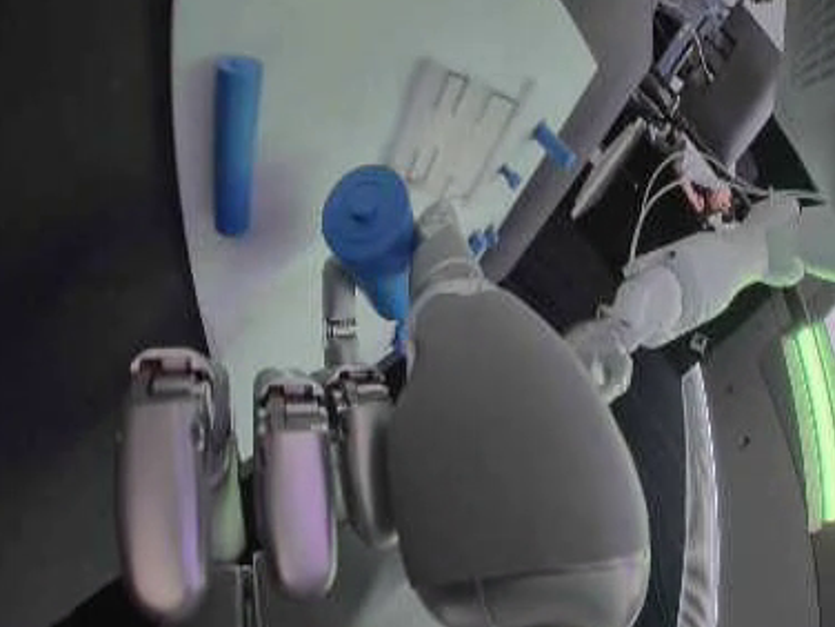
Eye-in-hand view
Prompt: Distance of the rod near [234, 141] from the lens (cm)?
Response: The depth is 7.2cm.

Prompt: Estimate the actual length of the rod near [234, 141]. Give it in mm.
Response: I'd put the rod near [234, 141] at 47mm.

